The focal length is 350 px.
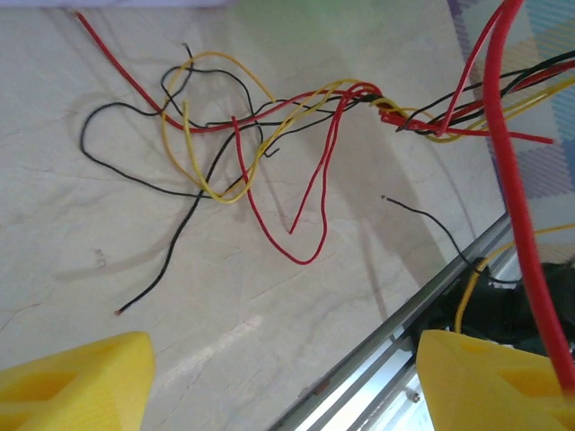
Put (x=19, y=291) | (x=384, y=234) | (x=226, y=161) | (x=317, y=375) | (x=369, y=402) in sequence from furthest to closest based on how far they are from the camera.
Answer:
1. (x=384, y=234)
2. (x=369, y=402)
3. (x=317, y=375)
4. (x=226, y=161)
5. (x=19, y=291)

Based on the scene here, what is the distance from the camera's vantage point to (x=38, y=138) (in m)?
0.20

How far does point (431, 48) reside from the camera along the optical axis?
498 millimetres

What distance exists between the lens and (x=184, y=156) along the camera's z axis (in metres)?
0.26

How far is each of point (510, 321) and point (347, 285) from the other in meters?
0.18

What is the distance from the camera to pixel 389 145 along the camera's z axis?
1.336 feet

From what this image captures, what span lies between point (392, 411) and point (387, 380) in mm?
30

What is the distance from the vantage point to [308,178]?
0.33 metres

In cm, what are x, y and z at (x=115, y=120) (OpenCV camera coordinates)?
(-10.9, -6.3, 22.9)

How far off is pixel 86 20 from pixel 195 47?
0.07 metres

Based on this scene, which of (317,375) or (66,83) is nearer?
(66,83)

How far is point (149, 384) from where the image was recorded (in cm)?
9.3

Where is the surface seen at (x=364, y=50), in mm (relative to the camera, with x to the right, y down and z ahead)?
(94, -190, 401)

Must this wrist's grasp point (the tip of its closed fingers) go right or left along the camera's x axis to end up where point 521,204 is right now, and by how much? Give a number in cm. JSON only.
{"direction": "right", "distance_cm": 4.3}

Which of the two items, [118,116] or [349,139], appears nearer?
[118,116]

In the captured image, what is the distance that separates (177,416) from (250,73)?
0.26 m

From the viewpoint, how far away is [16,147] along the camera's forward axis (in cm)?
19.5

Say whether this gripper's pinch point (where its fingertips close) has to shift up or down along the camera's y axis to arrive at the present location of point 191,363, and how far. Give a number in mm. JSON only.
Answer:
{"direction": "down", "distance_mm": 65}

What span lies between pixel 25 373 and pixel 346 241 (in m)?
0.30

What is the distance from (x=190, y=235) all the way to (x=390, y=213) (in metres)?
0.23

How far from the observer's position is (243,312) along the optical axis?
0.27 meters

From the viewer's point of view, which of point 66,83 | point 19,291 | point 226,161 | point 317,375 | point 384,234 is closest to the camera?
point 19,291

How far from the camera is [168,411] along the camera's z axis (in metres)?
0.23

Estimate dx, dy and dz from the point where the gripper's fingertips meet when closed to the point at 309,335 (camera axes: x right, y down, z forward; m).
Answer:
(0.022, 0.067, 0.210)

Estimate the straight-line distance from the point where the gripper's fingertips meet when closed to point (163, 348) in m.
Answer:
0.17

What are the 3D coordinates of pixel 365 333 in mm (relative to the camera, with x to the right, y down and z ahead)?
(81, 115, 345)

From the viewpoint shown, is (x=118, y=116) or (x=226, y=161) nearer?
(x=118, y=116)
